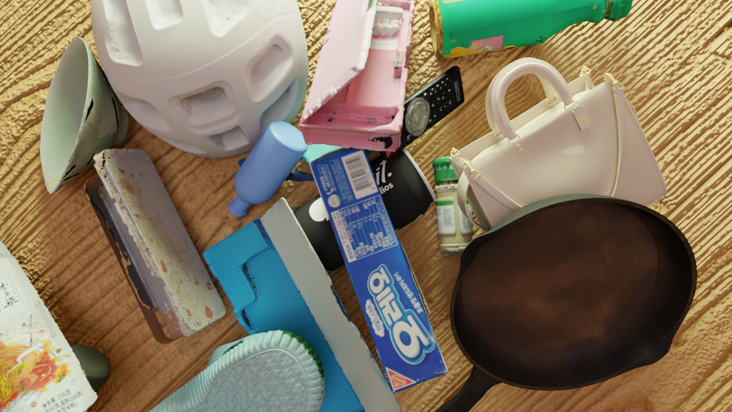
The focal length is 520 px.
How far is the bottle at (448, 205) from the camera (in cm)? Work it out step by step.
Opposite edges: (448, 156), (457, 254)
Actual size ~ 11.0 cm
Size in pixels = sqrt((457 - 448)**2 + (254 - 156)**2) = 98 px
Depth = focal length * actual size / size in pixels = 520 * 11.0 / 98 = 58.4 cm
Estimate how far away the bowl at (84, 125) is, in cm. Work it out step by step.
Opposite edges: (77, 37), (76, 176)
Actual size ~ 15.8 cm
Size in pixels = sqrt((77 - 76)**2 + (176 - 37)**2) = 139 px
Depth = focal length * actual size / size in pixels = 520 * 15.8 / 139 = 59.1 cm
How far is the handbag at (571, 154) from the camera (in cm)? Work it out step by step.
Opposite edges: (451, 157), (655, 158)
Actual size ~ 20.6 cm
Size in pixels = sqrt((655 - 451)**2 + (158 - 157)**2) = 204 px
Depth = focal length * actual size / size in pixels = 520 * 20.6 / 204 = 52.5 cm
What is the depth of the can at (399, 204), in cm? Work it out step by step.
Opposite edges: (310, 242), (421, 172)
Actual size ~ 14.4 cm
Size in pixels = sqrt((421 - 310)**2 + (242 - 172)**2) = 131 px
Depth = focal length * actual size / size in pixels = 520 * 14.4 / 131 = 57.2 cm
